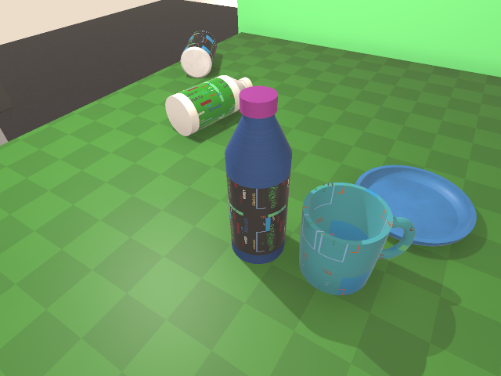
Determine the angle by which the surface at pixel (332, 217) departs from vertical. around 2 degrees
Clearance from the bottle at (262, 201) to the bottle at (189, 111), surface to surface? around 8 inches
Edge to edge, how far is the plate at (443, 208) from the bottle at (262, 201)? around 4 inches
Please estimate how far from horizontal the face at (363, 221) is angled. around 88 degrees
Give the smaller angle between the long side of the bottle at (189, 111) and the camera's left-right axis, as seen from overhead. around 47 degrees
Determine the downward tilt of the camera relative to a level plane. around 41 degrees
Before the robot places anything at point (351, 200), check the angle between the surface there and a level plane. around 89 degrees
